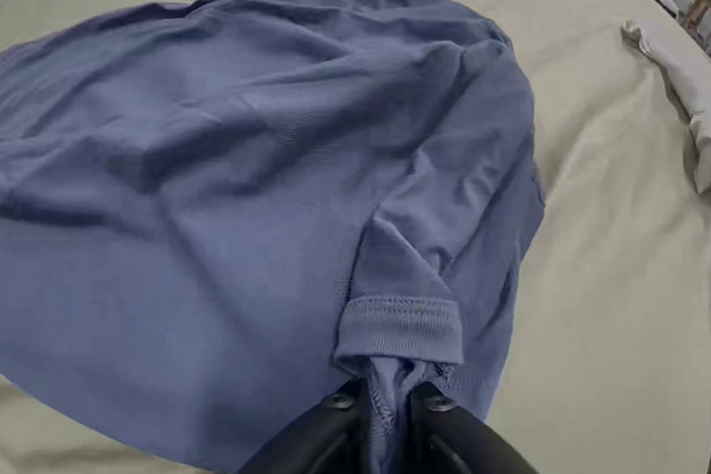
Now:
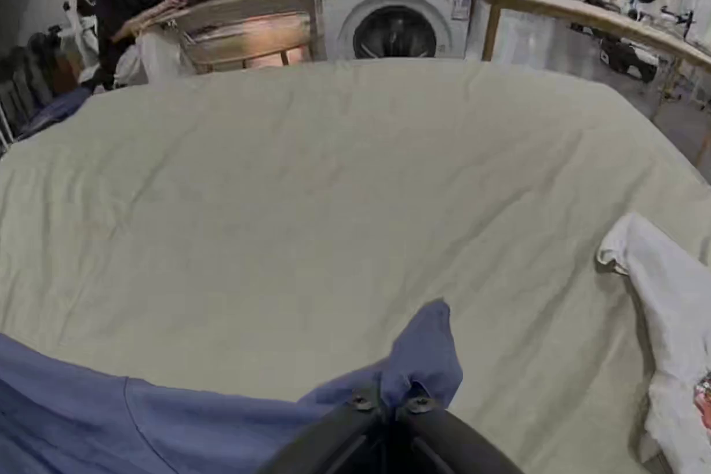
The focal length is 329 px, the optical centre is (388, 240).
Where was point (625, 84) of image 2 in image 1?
hidden
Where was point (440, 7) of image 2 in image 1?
out of view
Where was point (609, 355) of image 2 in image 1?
[645, 90]
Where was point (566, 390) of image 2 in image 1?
[611, 91]
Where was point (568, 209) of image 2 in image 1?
[592, 3]
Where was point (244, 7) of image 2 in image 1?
out of view
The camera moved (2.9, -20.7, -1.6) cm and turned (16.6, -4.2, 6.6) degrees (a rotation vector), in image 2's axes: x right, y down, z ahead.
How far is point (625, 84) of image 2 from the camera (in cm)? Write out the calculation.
In image 1: hidden, so can't triangulate
Depth by eye ≈ 282.2 cm
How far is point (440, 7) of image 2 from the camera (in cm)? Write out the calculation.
In image 1: out of view, so can't triangulate
Depth by eye ≈ 107.1 cm
